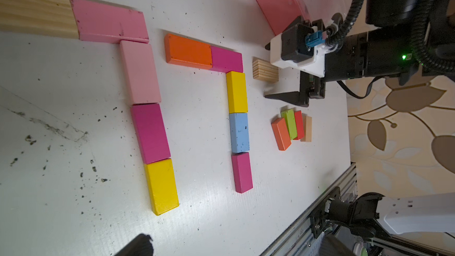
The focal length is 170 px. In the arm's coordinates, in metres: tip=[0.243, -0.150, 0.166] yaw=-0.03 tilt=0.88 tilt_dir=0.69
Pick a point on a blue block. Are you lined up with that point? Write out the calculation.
Blue block: at (239, 132)
Where the gripper would land, going straight down: (154, 198)
Gap right in the picture: about 0.127 m
Gap up in the picture: about 0.080 m
Picture right, in the arm's axes = (cos(yaw), sin(yaw)) = (cos(-0.03), sin(-0.03)) = (1.000, -0.030)
Picture up, in the arm's axes = (-sin(yaw), cos(yaw)) = (0.030, 1.000)
Move = gap right * picture right + gap up * picture up = 0.127 * (1.000, -0.030) + 0.080 * (0.030, 1.000) = (0.129, 0.076) m
Goal = tip + move = (0.243, -0.150) + (0.129, 0.076) = (0.372, -0.074) m
Distance to move = sqrt(0.129^2 + 0.076^2) = 0.150 m
Lined up (within 0.02 m)? 0.150 >= 0.02, so no
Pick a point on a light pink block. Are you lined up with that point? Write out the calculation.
Light pink block: at (140, 72)
Where the gripper would land, going straight down: (154, 198)
Gap right in the picture: about -0.019 m
Gap up in the picture: about 0.129 m
Picture right, in the arm's axes = (cos(yaw), sin(yaw)) = (cos(-0.03), sin(-0.03)) = (1.000, -0.030)
Picture up, in the arm's axes = (-sin(yaw), cos(yaw)) = (0.030, 1.000)
Move = gap right * picture right + gap up * picture up = -0.019 * (1.000, -0.030) + 0.129 * (0.030, 1.000) = (-0.015, 0.130) m
Goal = tip + move = (0.243, -0.150) + (-0.015, 0.130) = (0.228, -0.020) m
Distance to move = sqrt((-0.015)^2 + 0.130^2) = 0.131 m
Lined up (within 0.02 m)? 0.131 >= 0.02, so no
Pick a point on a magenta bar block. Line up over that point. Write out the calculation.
Magenta bar block: at (227, 60)
Where the gripper would land, going straight down: (154, 198)
Gap right in the picture: about 0.098 m
Gap up in the picture: about 0.180 m
Picture right, in the arm's axes = (cos(yaw), sin(yaw)) = (cos(-0.03), sin(-0.03)) = (1.000, -0.030)
Picture up, in the arm's axes = (-sin(yaw), cos(yaw)) = (0.030, 1.000)
Move = gap right * picture right + gap up * picture up = 0.098 * (1.000, -0.030) + 0.180 * (0.030, 1.000) = (0.103, 0.177) m
Goal = tip + move = (0.243, -0.150) + (0.103, 0.177) = (0.346, 0.027) m
Distance to move = sqrt(0.103^2 + 0.177^2) = 0.205 m
Already lined up (within 0.02 m)? 0.205 >= 0.02, so no
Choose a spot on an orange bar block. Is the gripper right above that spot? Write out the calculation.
Orange bar block: at (188, 51)
Where the gripper would land, going straight down: (154, 198)
Gap right in the picture: about 0.035 m
Gap up in the picture: about 0.170 m
Picture right, in the arm's axes = (cos(yaw), sin(yaw)) = (cos(-0.03), sin(-0.03)) = (1.000, -0.030)
Picture up, in the arm's axes = (-sin(yaw), cos(yaw)) = (0.030, 1.000)
Move = gap right * picture right + gap up * picture up = 0.035 * (1.000, -0.030) + 0.170 * (0.030, 1.000) = (0.040, 0.169) m
Goal = tip + move = (0.243, -0.150) + (0.040, 0.169) = (0.283, 0.019) m
Distance to move = sqrt(0.040^2 + 0.169^2) = 0.174 m
Lined up (within 0.02 m)? 0.174 >= 0.02, so no
